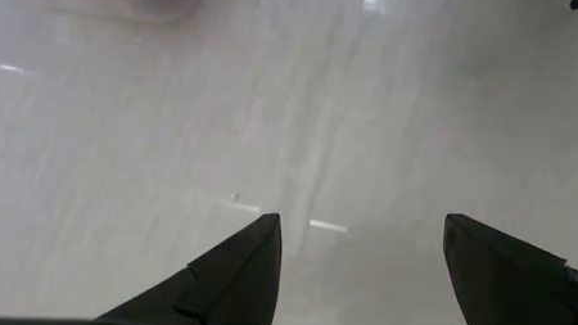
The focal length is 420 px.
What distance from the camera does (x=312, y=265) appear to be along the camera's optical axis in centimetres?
22.4

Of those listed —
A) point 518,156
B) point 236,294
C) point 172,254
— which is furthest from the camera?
point 172,254

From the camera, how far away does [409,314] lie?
0.688 feet

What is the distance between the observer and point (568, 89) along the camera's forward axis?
215 mm

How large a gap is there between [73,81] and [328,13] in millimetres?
164

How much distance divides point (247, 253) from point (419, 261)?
155 mm

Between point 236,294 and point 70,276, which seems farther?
point 70,276

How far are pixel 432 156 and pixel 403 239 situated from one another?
4.8cm

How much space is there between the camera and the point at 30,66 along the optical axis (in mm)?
280

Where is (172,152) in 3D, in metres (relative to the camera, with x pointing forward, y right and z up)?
(0.251, -0.067, 0.006)

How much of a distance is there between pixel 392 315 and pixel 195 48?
19.2 centimetres

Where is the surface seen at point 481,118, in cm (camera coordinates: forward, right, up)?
(22.1, 10.6, 2.4)

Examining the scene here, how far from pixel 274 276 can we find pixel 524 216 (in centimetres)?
16.8

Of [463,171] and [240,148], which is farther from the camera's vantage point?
[240,148]

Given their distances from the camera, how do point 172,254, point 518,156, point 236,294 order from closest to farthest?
point 236,294 → point 518,156 → point 172,254

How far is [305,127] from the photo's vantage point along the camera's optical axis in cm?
23.9

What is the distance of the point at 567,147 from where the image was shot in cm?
21.0

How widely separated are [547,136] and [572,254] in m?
0.063

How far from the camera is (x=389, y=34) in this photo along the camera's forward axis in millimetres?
240

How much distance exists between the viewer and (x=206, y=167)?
245mm

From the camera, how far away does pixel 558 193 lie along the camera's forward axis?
0.677 ft

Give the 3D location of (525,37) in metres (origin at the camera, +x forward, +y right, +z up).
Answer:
(0.225, 0.134, 0.071)
